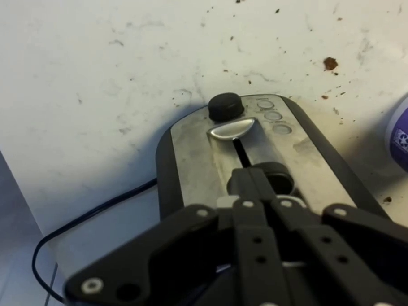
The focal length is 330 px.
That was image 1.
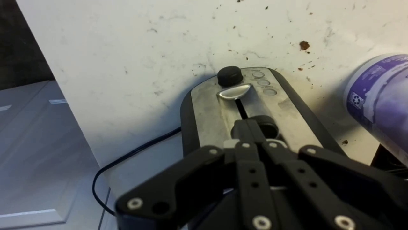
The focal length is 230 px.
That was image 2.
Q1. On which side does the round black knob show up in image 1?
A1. right

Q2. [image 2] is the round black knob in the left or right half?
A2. right

